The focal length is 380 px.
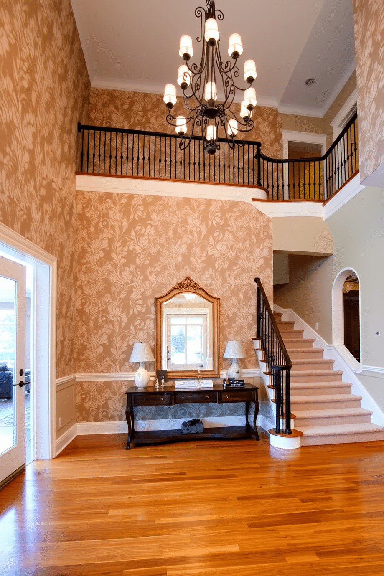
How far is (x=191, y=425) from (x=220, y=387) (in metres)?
0.64

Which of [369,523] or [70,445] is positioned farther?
[70,445]

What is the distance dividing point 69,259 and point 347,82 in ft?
20.4

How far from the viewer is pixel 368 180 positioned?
13.9ft

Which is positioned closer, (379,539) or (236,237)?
(379,539)

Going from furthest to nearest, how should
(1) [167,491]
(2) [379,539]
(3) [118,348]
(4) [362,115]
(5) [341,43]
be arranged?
(5) [341,43], (3) [118,348], (4) [362,115], (1) [167,491], (2) [379,539]

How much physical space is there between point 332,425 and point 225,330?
195 centimetres

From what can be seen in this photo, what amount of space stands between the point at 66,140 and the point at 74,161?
19.3 inches

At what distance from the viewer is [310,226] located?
6325mm

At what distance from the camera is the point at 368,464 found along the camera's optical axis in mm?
4042

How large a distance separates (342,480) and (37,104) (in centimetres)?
476

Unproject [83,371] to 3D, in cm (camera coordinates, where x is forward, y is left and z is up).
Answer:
(535, 152, -118)

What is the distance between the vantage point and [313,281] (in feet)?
23.3

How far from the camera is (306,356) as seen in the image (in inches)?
257

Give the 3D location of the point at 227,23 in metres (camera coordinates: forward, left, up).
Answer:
(6.05, -0.56, 4.21)

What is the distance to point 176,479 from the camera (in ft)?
12.1

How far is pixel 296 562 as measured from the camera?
2.34 m

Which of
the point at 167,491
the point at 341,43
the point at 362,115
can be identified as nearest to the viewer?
the point at 167,491

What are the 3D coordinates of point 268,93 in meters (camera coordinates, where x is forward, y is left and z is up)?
(7.67, -1.54, 3.93)

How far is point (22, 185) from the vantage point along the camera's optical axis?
3.49 metres

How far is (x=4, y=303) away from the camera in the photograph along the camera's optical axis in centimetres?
360

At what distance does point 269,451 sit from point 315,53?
6624 millimetres

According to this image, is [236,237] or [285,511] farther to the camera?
[236,237]
